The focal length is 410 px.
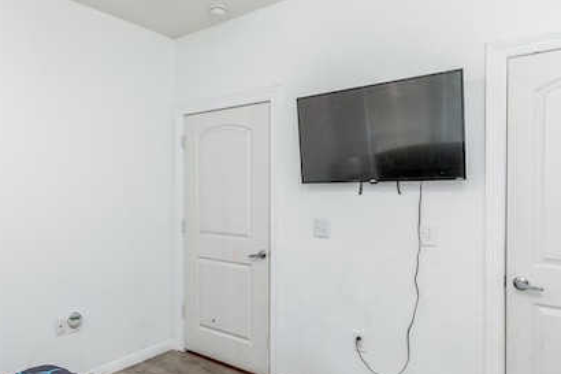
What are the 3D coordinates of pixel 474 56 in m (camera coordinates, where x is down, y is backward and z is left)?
(-0.64, -2.17, -0.96)

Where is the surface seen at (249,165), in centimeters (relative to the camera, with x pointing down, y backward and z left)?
(-15, -301, 24)

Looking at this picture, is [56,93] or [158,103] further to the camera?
[158,103]

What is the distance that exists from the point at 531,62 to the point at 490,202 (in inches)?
26.2

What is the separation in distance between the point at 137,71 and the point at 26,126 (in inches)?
38.5

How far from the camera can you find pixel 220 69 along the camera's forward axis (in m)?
3.15

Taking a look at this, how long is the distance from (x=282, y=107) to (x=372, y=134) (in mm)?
741

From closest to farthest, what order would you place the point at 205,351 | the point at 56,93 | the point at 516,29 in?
the point at 516,29
the point at 56,93
the point at 205,351

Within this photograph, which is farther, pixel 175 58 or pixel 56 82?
pixel 175 58

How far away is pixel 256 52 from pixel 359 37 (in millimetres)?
775

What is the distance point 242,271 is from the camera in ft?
9.93

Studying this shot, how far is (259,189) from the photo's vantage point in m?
2.95

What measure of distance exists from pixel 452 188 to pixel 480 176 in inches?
5.7

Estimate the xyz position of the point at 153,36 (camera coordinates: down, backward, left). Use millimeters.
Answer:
(-1200, -3301, 1026)

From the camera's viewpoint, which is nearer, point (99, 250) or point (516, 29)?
point (516, 29)

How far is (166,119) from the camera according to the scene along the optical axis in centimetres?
337

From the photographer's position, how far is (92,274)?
9.17 ft

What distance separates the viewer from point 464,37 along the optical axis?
2198mm

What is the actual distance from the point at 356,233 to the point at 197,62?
189 cm

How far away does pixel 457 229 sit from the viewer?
7.13 ft

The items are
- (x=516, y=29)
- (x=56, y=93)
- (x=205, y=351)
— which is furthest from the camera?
(x=205, y=351)

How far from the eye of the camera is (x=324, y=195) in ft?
8.61

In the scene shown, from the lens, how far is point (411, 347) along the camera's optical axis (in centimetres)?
227
